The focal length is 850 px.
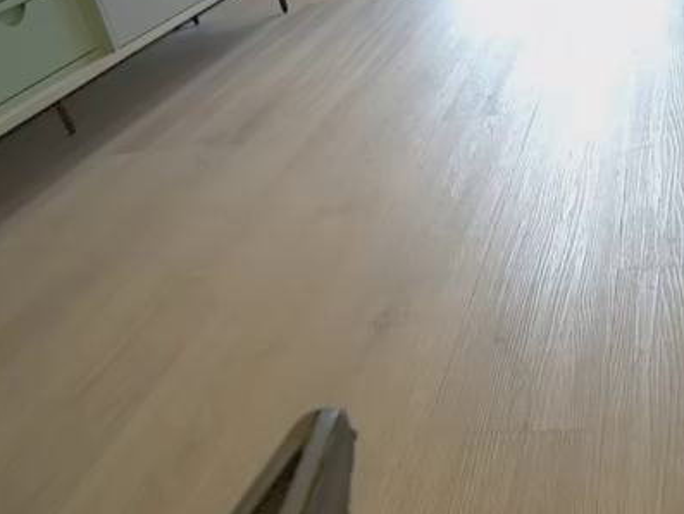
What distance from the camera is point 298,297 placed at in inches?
45.84

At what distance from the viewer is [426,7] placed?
2359mm

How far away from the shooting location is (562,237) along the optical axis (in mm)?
1109

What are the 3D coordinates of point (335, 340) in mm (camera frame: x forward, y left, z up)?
(1046, 5, -102)

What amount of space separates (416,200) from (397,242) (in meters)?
0.12

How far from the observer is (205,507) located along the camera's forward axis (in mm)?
856

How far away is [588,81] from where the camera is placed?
1.59 meters

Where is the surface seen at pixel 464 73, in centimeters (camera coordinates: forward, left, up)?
(180.1, -25.9, 38.4)

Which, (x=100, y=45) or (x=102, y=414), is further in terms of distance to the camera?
(x=100, y=45)

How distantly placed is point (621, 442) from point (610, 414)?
4.2cm

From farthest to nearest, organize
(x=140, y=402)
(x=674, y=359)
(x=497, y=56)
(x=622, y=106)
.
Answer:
(x=497, y=56) → (x=622, y=106) → (x=140, y=402) → (x=674, y=359)

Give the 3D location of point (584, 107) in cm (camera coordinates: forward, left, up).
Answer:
(148.3, -43.0, 26.5)

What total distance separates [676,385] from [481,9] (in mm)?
1619

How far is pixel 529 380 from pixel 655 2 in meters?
1.38

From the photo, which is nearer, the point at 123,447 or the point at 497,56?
the point at 123,447

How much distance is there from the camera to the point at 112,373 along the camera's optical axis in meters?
1.13

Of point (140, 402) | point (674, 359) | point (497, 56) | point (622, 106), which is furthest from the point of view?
point (497, 56)

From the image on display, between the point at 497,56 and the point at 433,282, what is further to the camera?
the point at 497,56

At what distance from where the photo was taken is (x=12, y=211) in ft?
5.78

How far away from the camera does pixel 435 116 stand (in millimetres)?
1636

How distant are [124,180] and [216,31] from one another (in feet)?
3.57

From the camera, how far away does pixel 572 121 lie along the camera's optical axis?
1439 mm

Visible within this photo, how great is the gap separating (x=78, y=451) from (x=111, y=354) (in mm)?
184
